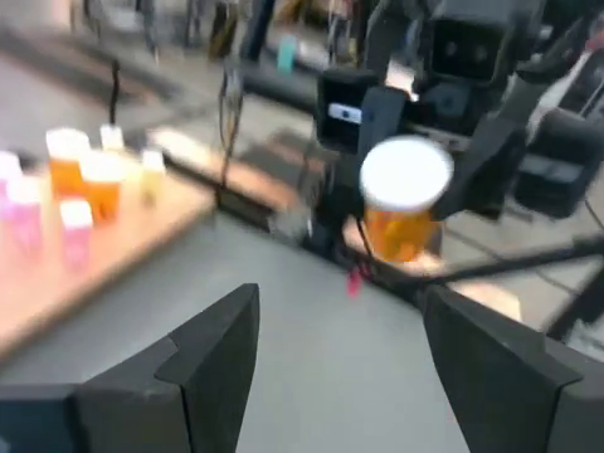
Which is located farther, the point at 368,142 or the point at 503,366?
the point at 368,142

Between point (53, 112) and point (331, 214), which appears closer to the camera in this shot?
point (331, 214)

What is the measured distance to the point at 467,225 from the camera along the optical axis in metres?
2.89

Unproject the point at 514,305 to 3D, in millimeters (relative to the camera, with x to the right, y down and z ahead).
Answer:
(382, 142, 724)

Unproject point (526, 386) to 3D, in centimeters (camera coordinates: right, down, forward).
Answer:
(3.6, 2.6, 6.4)

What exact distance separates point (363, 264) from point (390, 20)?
0.34 metres

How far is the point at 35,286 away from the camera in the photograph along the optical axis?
0.40 m

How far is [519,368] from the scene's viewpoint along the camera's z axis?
6.6cm

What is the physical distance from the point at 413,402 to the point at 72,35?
410.1 cm

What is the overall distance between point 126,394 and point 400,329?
0.56m

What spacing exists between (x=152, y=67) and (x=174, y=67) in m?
0.20

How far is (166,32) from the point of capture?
4080mm

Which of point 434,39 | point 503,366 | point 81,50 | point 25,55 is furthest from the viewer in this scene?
point 81,50

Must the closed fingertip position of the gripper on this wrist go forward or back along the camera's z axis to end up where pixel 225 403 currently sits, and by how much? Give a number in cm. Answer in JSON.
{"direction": "back", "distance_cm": 3.3}

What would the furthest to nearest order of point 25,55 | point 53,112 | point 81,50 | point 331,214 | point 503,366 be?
point 81,50
point 25,55
point 53,112
point 331,214
point 503,366

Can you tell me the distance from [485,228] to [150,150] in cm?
275.8

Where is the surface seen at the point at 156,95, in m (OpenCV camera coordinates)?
(-1.088, -0.985, 3.062)

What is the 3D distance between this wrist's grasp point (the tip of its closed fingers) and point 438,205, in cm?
13.4

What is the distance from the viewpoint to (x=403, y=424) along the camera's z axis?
446 mm

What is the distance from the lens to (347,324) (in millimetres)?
545

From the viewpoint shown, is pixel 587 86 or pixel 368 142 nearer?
pixel 368 142

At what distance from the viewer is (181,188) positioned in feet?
2.00

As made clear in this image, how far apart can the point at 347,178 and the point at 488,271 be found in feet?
0.75

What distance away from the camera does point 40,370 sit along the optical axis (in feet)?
1.24

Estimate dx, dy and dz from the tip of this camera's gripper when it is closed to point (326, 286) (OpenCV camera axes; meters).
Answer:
(0.024, 0.067, 0.486)

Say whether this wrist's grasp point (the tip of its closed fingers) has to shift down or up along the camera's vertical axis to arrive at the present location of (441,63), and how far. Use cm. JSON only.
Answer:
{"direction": "up", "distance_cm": 11.9}

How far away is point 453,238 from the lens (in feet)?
8.79
